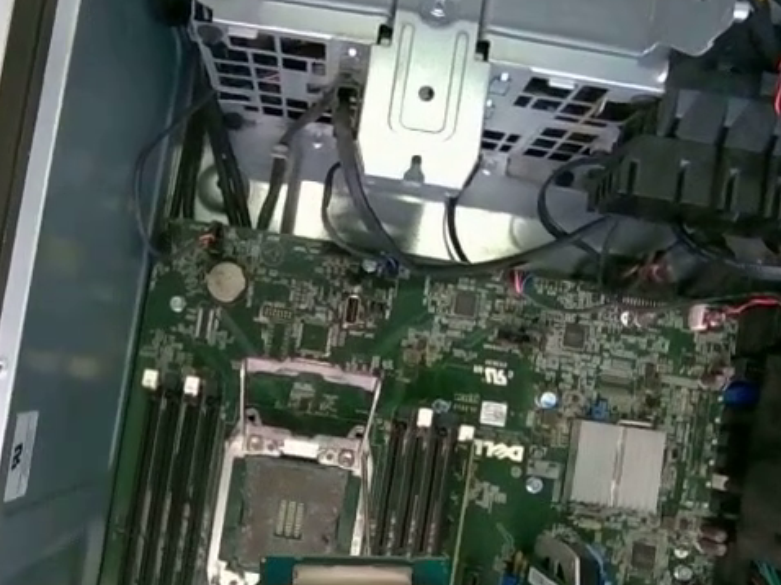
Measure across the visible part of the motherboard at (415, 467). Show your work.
Actual size ≈ 30.2 cm
Edge pixels: (123, 444), (709, 491)
Size in the image = √((709 − 123)² + (491 − 444)²) = 588 px
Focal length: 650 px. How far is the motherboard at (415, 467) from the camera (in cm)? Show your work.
Distance from the camera = focal length × actual size ÷ size in the image = 650 × 30.2 ÷ 588 = 33.4 cm
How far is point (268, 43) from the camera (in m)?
0.27
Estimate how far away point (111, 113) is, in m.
0.25
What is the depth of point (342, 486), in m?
0.33
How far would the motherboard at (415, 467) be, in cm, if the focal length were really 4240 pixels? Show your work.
Distance from the camera = focal length × actual size ÷ size in the image = 4240 × 30.2 ÷ 588 = 217.8 cm
